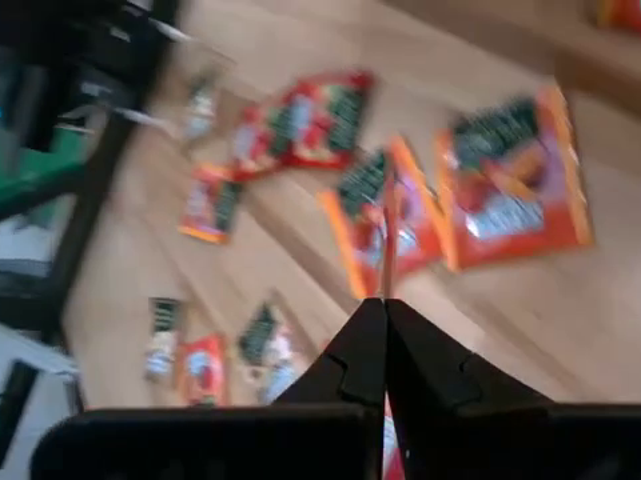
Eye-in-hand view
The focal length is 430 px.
I'd like the distance from the camera to the spot at pixel [464, 251]. Answer: Around 207 mm.
How far does the spot at pixel [217, 258] lie from the point of view of this shot? Answer: Around 368 mm.
Guess how far the spot at pixel [550, 130] is from the lens. Answer: Around 188 mm.
Hey, which is nearer the camera, the spot at pixel [456, 311] or the spot at pixel [318, 175]? Answer: The spot at pixel [456, 311].
the depth at the spot at pixel [462, 331]? Answer: Around 203 mm.
How much is the distance from the spot at pixel [550, 130] to the spot at pixel [462, 331]? Answer: Around 101 mm.
